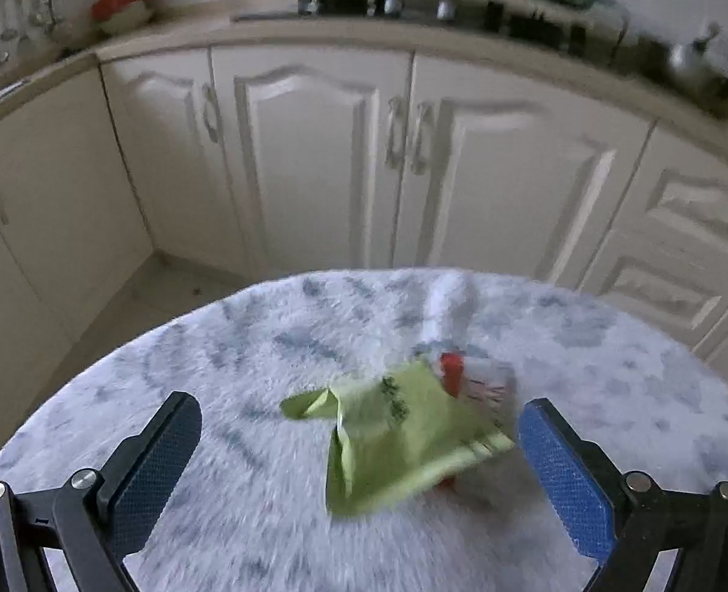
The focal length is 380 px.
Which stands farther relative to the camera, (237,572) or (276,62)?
(276,62)

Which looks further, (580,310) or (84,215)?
(84,215)

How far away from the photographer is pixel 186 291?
3.737ft

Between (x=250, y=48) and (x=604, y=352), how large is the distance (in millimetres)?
736

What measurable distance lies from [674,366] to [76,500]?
0.289 meters

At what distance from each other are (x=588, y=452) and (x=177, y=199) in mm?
1115

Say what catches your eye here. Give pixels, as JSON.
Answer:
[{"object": "crumpled green wrapper", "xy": [399, 431]}]

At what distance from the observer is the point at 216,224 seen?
1.007 m

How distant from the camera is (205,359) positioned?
0.185 meters

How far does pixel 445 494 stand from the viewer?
14.6 cm

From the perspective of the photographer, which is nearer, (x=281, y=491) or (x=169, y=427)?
(x=169, y=427)

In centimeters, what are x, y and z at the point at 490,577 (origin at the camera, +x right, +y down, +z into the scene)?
(5.1, 11.2, 12.1)

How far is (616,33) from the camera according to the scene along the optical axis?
0.641 m

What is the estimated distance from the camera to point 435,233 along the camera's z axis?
0.799m

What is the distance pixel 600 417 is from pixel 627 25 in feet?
3.648

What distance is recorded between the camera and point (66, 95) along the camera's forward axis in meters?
0.645

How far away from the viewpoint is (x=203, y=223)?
101.7 cm

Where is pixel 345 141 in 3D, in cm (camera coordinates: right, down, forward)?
(-3.5, -29.4, 70.7)
